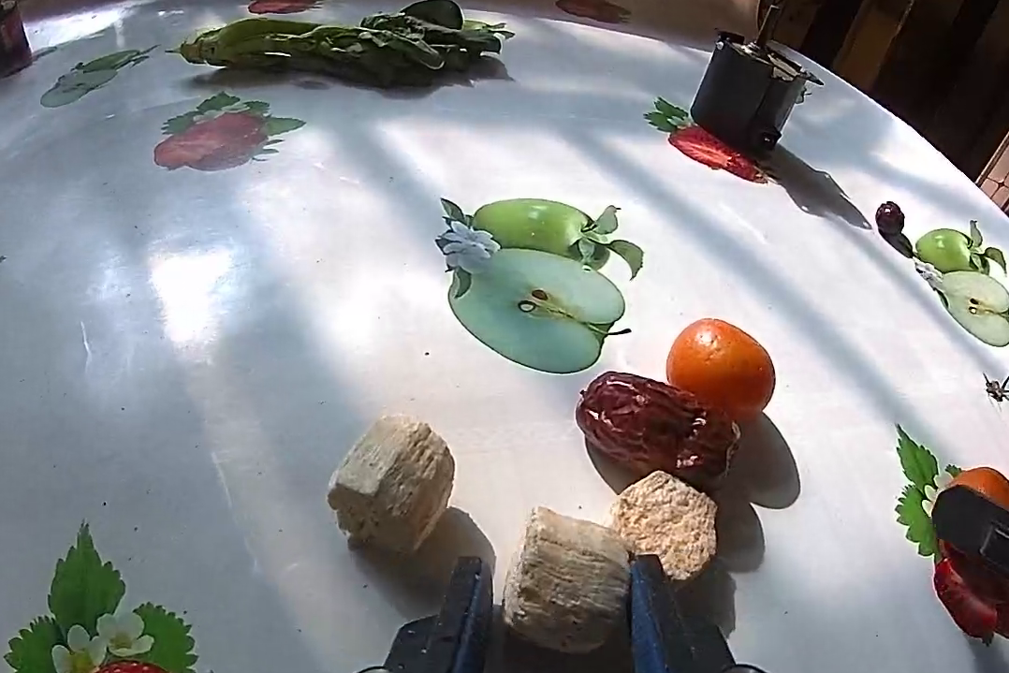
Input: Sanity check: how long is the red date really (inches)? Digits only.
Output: 1.6
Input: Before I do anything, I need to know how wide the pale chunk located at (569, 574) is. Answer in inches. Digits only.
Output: 0.9
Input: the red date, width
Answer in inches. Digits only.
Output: 0.9
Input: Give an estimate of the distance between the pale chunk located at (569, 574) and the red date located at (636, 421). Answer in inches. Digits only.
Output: 1.9
